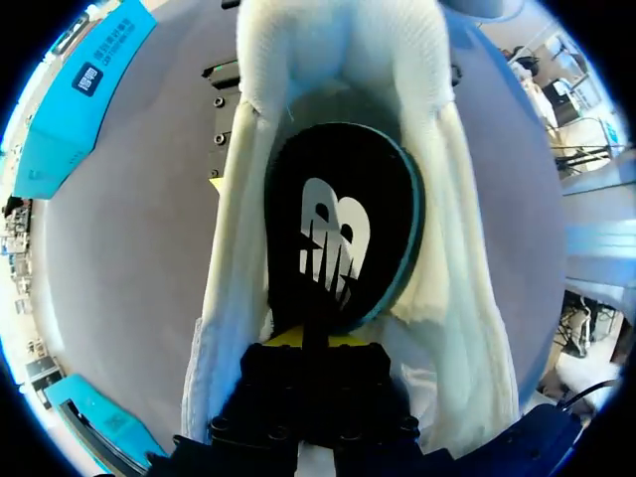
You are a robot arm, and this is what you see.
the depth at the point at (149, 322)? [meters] Approximately 0.139 meters
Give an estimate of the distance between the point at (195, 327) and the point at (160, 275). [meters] Approximately 0.052 meters
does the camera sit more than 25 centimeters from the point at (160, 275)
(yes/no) No
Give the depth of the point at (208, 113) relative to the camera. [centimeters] Approximately 13.6 centimeters
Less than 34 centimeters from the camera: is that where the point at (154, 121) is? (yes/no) Yes
